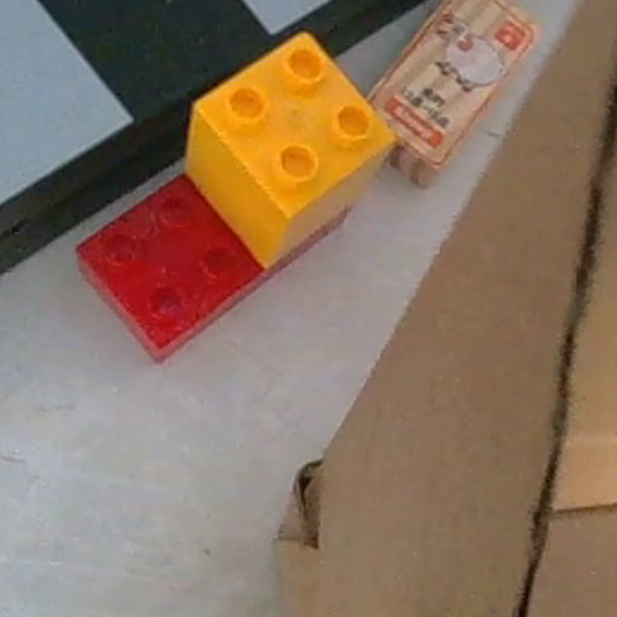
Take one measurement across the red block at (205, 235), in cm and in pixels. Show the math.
Actual span: about 3.2 cm
Edges: (168, 186), (249, 292)
Apparent span = sqrt((249 - 168)^2 + (292 - 186)^2) = 133 px
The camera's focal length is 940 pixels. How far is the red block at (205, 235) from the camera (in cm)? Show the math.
Depth = focal length * actual span / apparent span = 940 * 3.2 / 133 = 22.6 cm
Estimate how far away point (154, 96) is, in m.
0.211
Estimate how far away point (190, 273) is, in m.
0.226
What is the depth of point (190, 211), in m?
0.226
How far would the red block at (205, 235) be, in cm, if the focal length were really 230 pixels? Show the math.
Depth = focal length * actual span / apparent span = 230 * 3.2 / 133 = 5.5 cm
